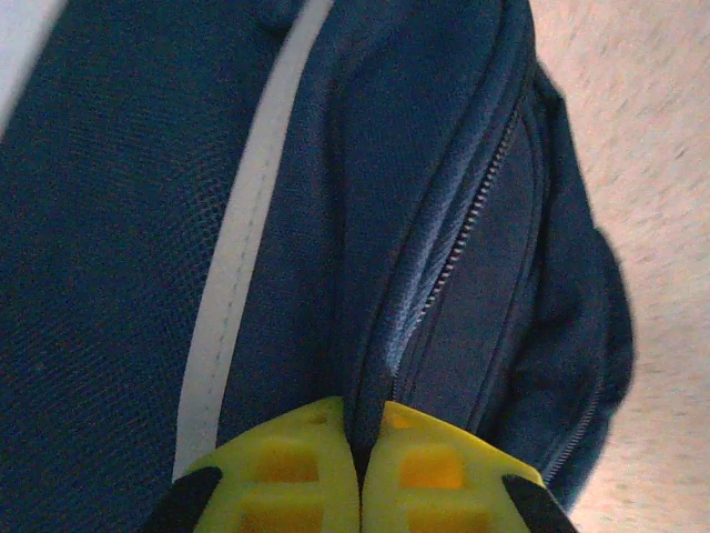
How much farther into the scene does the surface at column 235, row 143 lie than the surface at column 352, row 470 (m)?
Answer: 0.06 m.
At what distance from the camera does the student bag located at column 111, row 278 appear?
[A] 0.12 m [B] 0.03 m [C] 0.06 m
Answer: A
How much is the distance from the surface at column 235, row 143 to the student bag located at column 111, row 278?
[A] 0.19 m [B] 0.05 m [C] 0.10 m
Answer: B
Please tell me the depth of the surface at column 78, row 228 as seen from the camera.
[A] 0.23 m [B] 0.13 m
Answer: B
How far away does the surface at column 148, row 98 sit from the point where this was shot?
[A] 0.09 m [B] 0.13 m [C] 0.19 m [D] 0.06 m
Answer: B
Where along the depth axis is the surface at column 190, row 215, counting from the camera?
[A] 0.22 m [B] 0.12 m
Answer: B
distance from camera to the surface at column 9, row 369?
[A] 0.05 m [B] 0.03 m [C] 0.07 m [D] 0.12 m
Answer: D
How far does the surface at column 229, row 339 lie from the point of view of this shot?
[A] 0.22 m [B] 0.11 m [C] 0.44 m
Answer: B
